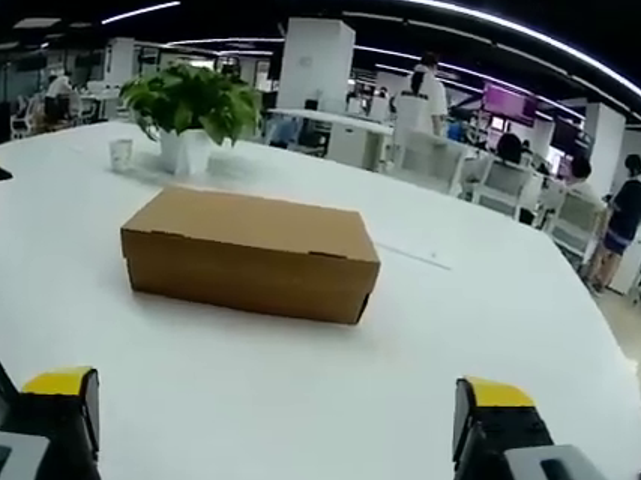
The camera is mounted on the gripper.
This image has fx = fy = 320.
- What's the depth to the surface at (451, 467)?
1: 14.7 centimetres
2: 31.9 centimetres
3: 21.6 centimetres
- 3: 21.6 centimetres
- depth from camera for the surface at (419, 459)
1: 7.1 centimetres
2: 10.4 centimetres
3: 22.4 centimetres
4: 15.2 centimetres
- 3: 22.4 centimetres
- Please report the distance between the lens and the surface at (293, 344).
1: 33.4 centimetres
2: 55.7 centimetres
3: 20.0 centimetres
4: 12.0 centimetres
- 1: 33.4 centimetres
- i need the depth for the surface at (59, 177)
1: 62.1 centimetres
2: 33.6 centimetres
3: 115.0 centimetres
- 1: 62.1 centimetres
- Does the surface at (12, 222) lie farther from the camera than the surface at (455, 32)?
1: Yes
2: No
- 2: No
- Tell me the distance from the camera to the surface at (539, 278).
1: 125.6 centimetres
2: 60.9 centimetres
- 2: 60.9 centimetres
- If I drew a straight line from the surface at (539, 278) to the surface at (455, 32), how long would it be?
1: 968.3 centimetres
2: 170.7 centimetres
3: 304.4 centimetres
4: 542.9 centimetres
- 4: 542.9 centimetres
